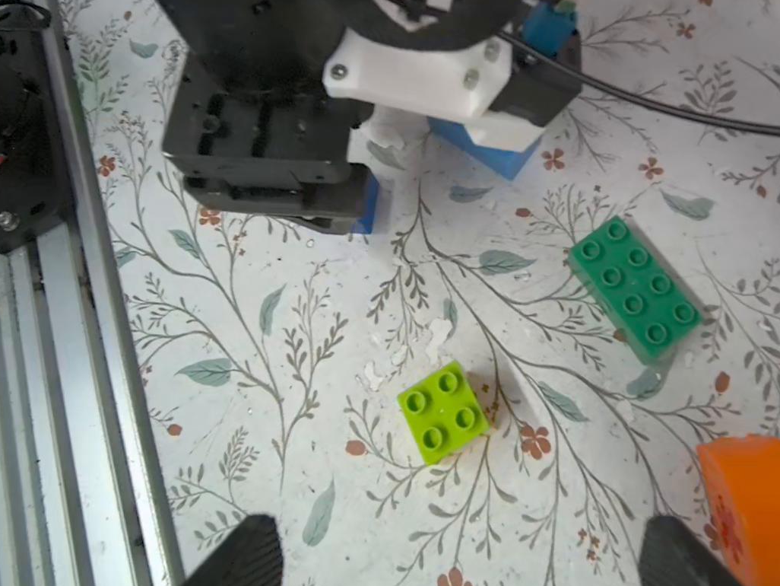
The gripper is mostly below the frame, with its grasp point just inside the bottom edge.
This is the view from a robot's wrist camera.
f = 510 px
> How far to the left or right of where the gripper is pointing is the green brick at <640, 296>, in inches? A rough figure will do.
3 in right
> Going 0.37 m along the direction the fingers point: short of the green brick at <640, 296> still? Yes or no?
no
